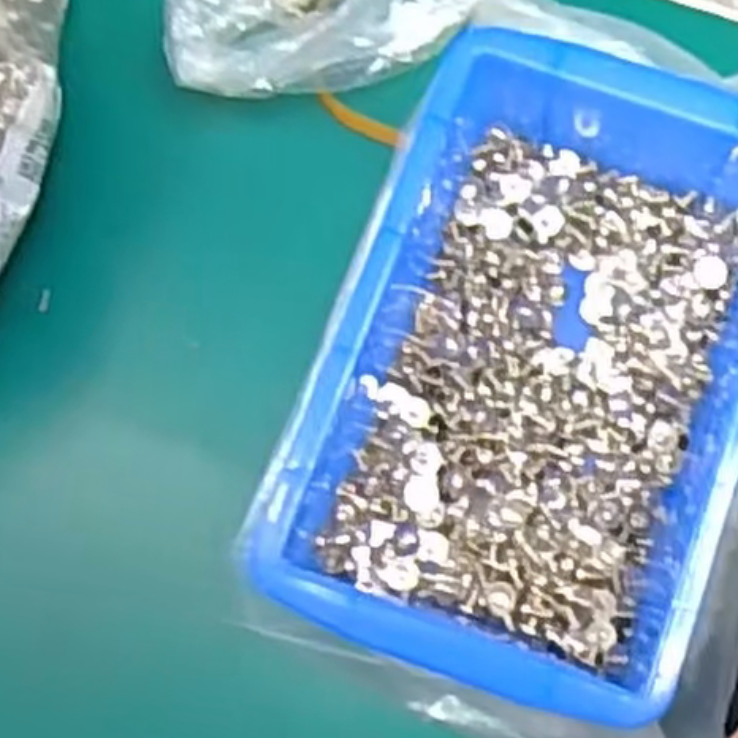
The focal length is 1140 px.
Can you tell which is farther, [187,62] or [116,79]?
[116,79]

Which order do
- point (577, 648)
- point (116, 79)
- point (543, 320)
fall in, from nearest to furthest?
point (577, 648)
point (543, 320)
point (116, 79)

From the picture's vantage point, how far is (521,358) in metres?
0.302

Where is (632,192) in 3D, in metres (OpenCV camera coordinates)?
(0.072, -0.048, 0.305)

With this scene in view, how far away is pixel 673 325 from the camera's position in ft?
0.982

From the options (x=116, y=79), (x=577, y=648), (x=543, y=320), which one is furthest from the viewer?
(x=116, y=79)

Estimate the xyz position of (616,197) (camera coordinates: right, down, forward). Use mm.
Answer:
(68, -47, 306)

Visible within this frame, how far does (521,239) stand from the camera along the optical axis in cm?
30.7

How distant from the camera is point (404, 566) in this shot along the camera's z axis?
0.924 feet

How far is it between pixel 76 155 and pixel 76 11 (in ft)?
0.152

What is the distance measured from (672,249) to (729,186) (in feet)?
0.077

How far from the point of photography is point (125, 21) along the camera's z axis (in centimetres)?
34.3

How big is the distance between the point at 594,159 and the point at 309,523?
4.87 inches

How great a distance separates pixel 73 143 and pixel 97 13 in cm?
4.2

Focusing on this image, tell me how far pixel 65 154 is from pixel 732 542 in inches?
8.36

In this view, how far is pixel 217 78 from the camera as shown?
30.7 centimetres

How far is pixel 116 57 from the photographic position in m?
0.339

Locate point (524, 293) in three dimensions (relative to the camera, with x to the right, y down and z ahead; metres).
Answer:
(0.043, -0.020, 0.307)

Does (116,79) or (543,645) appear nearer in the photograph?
(543,645)

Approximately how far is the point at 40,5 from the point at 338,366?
0.135 metres

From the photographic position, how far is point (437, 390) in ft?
0.974

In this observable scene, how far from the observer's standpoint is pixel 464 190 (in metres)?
0.306

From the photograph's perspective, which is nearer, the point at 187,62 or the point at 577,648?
the point at 577,648
